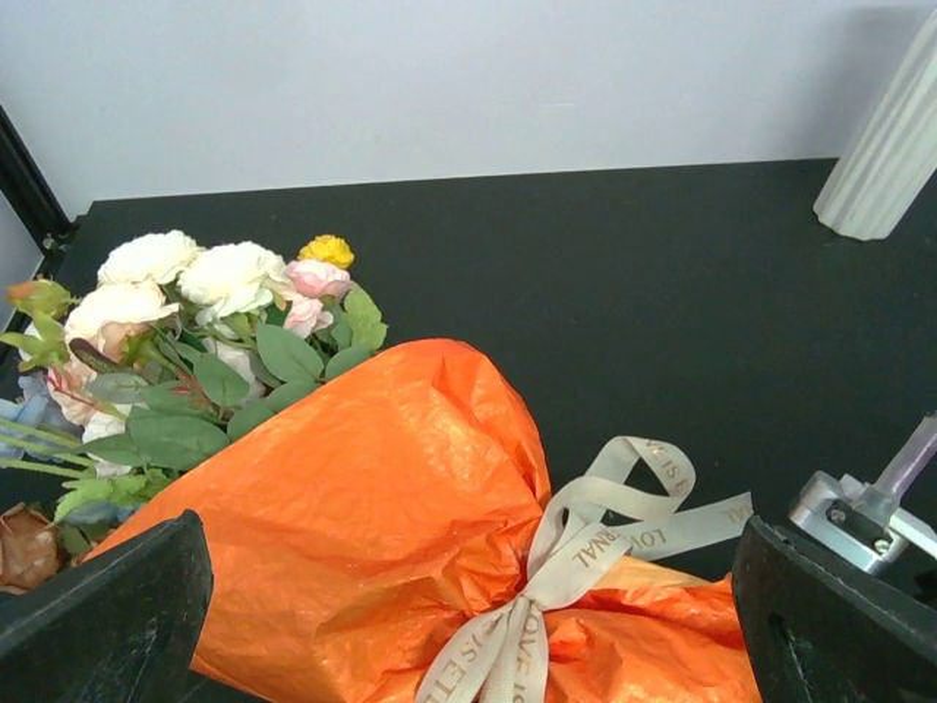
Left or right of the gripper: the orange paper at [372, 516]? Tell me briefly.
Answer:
Left.
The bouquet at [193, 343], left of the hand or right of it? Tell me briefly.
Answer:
That's left.
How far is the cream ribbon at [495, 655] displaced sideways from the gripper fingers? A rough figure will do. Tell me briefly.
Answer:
Maybe 1 cm right.
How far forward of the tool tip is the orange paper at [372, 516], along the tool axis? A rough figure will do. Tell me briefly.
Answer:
Roughly 15 cm ahead of the tips.
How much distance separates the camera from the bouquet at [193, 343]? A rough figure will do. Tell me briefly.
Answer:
36 cm, roughly.
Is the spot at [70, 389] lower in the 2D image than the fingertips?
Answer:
No.
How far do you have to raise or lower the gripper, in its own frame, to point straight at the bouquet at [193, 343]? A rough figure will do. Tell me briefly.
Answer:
It's 8 cm down.
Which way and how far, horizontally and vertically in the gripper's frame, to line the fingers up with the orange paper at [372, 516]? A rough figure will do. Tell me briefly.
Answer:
Go 5 cm left and 13 cm down.
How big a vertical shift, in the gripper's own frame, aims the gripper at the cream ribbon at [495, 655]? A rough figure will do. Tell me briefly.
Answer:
That's 17 cm down, gripper frame.
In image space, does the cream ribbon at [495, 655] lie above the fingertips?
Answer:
No.
